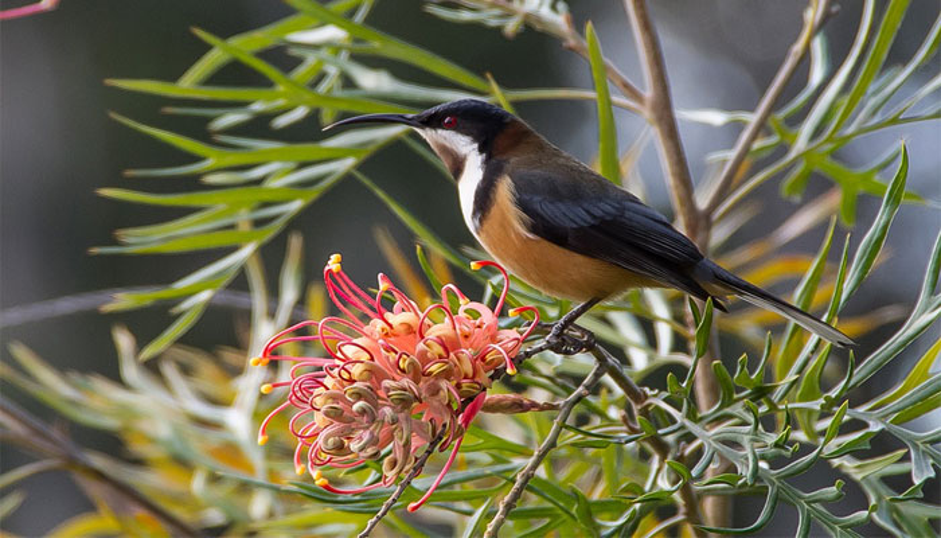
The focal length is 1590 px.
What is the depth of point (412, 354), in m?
0.34
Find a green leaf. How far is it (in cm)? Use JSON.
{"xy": [213, 195], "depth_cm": 42.9}
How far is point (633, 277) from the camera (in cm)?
42.5
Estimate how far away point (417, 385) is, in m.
0.33
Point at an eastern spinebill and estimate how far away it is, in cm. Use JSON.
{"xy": [570, 217], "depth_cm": 43.0}
